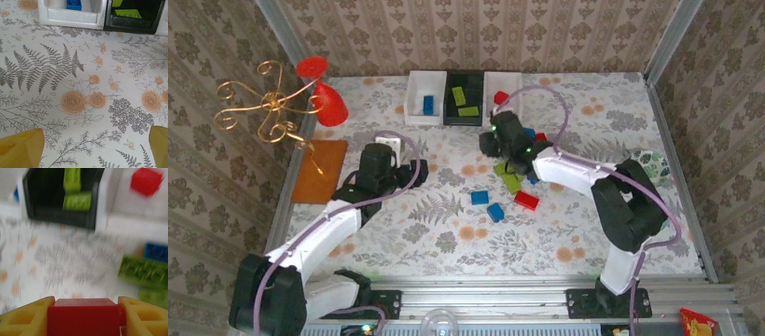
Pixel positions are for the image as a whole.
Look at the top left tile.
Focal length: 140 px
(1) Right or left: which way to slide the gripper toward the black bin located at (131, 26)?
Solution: Right
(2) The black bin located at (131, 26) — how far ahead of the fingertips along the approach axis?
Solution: Approx. 24.0 cm
